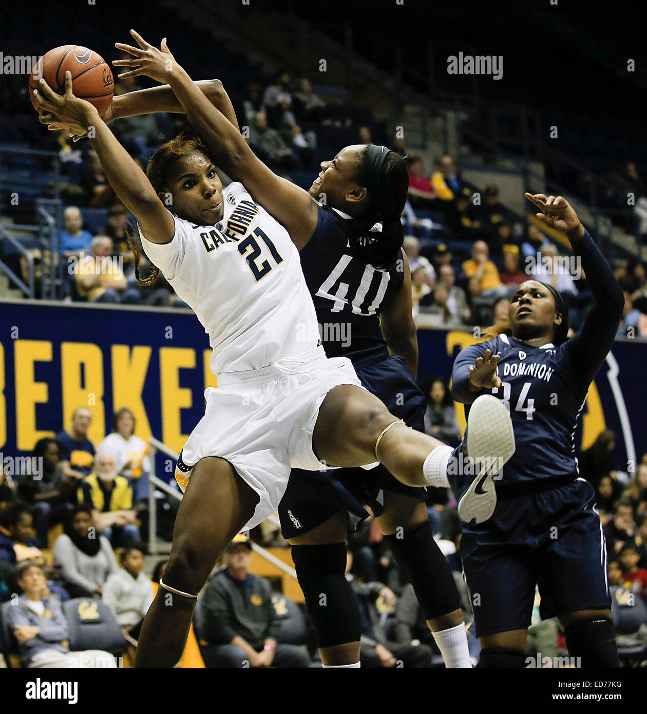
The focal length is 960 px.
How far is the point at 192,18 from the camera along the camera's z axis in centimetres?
1473

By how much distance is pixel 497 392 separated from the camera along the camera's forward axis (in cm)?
415

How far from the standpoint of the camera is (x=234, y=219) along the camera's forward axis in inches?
143

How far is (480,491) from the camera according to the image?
3039mm

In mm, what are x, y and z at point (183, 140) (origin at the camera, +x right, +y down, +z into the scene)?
(-546, -842, 3746)

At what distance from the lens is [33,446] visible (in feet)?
25.4

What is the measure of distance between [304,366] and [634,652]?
6008mm

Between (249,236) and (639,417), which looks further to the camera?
(639,417)

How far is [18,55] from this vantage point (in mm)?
11438

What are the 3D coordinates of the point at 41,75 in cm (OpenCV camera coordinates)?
(-104, -104, 356)

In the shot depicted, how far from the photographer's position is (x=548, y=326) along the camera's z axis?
4.37 metres

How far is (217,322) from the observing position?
3.62 m

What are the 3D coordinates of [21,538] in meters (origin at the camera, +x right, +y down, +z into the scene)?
(-2.23, 1.34, 7.14)

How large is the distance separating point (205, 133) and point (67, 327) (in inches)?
187

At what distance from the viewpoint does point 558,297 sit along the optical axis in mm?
4422

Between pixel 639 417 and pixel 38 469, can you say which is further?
pixel 639 417

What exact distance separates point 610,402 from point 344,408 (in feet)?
26.7

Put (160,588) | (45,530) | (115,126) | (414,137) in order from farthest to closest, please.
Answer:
1. (414,137)
2. (115,126)
3. (45,530)
4. (160,588)

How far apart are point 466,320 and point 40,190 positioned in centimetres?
470

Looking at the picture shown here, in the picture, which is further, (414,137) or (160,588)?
(414,137)

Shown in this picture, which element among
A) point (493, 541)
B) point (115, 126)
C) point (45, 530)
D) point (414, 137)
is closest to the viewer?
point (493, 541)

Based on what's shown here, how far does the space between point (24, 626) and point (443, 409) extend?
14.8ft

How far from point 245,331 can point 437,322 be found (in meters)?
6.85
